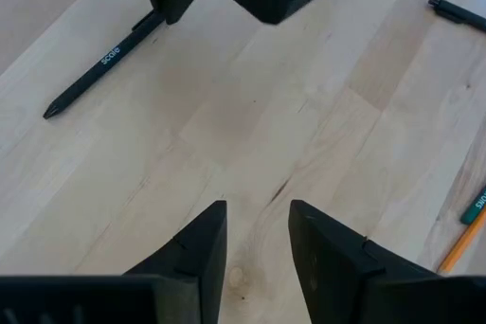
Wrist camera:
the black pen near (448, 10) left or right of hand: right
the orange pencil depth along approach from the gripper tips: 14.9 centimeters
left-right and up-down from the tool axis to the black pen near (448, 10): right 22.2 centimeters, up 10.0 centimeters
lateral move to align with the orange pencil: right 21.4 centimeters
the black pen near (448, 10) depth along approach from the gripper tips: 26.3 centimeters
